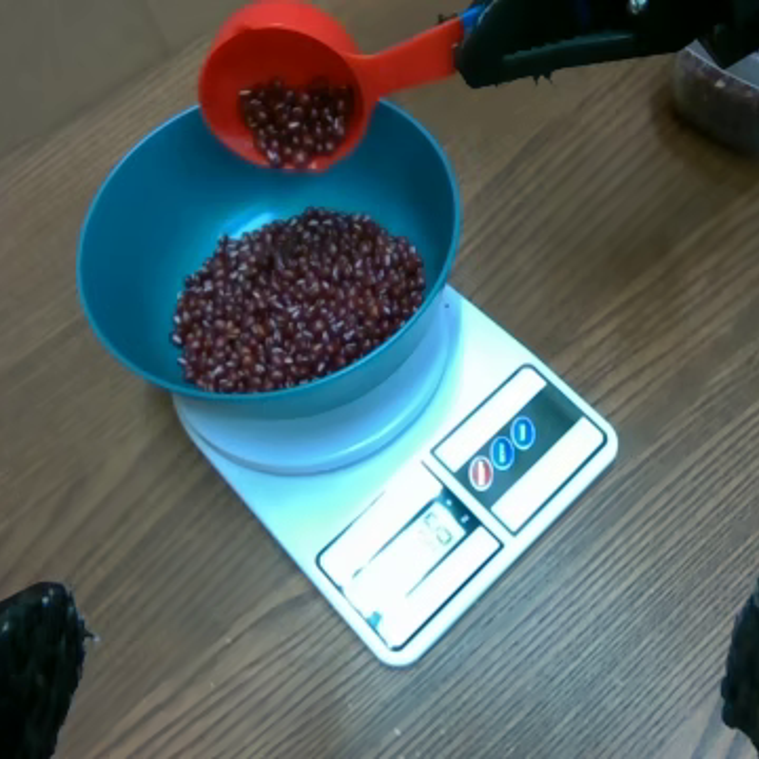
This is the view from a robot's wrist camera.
Estimate how far the scoop at pixel (283, 43) sits to the left or right of the gripper tips. Round it. Tell me briefly.
Should be 5 cm left.

up/down in my cam frame to face the scoop at pixel (283, 43)
Answer in a sentence.
That's a move up.

To center the blue bowl at pixel (186, 197) on the gripper's axis, what sideways and vertical motion is required? Round it. Answer in a sentence.
Jog 12 cm left and 0 cm up.

how far forward must the claw go to be level with the white scale at pixel (405, 488)
Round it. Tell me briefly.
20 cm from the fingertips.

gripper axis vs the white scale at pixel (405, 488): inside 4.9 cm? Yes or no?
no

